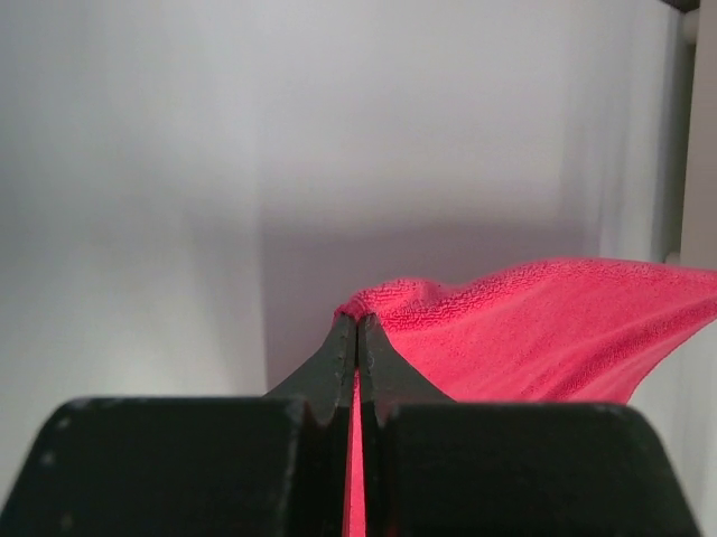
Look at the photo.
camera depth of point <63, 149>: 15.6 cm
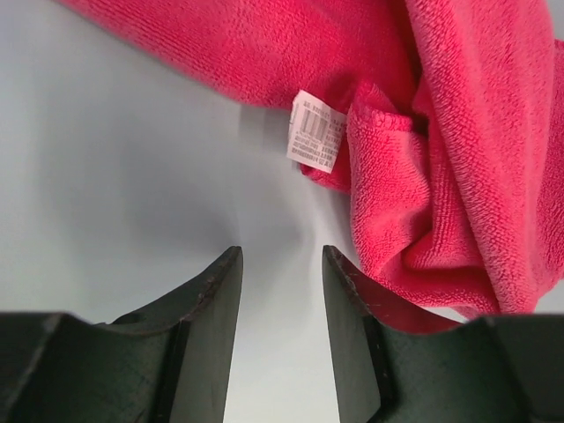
camera depth of point <92, 272>: 13.1 cm
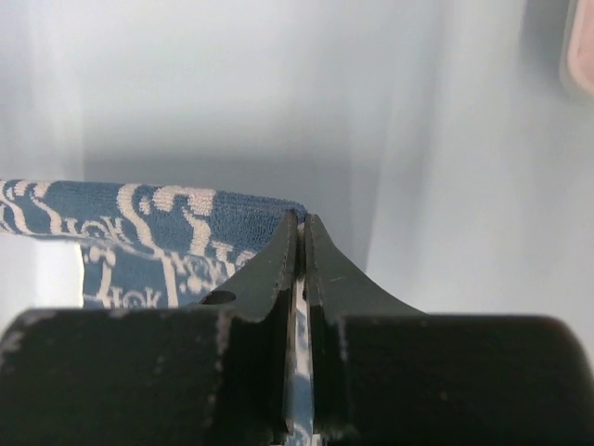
camera depth of point <164, 178>: 29.7 cm
